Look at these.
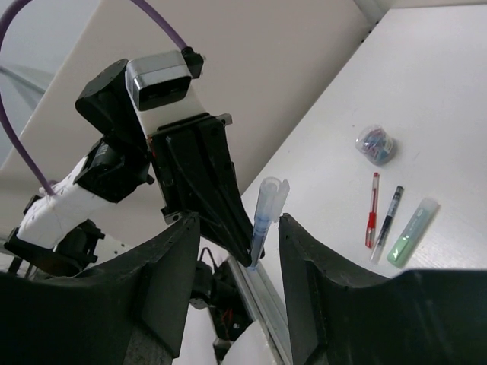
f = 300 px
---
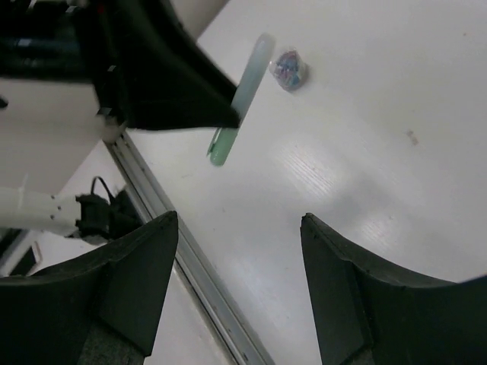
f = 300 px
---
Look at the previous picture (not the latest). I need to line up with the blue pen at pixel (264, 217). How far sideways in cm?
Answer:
I'd say 1.4 centimetres to the right.
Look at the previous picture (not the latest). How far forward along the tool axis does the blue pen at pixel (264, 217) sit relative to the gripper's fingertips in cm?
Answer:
Around 1.4 centimetres forward.
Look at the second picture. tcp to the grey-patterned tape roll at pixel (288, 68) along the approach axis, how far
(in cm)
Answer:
The grey-patterned tape roll at pixel (288, 68): 41.2 centimetres.
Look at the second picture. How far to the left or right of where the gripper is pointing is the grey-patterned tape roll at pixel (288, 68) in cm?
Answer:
7.1 centimetres to the right, approximately.
